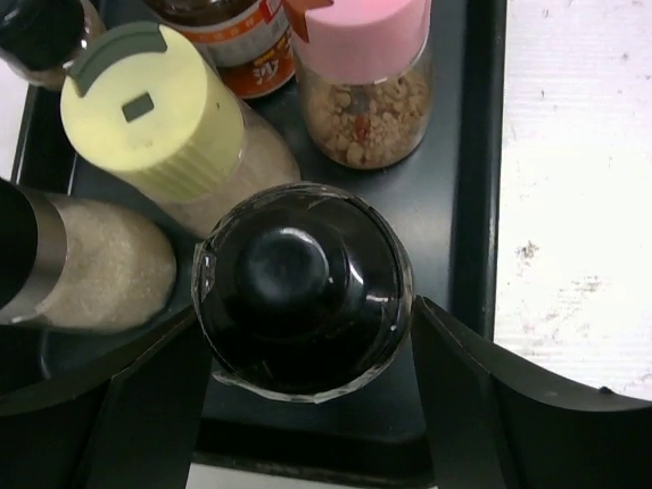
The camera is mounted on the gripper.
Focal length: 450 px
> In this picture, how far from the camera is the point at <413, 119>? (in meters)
Around 0.198m.
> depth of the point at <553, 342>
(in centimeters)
Approximately 20.5cm.
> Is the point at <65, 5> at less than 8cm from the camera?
No.
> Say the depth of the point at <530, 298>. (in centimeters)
20.9cm.
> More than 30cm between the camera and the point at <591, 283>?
No.
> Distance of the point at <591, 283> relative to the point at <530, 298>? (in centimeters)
Just about 2.8cm.
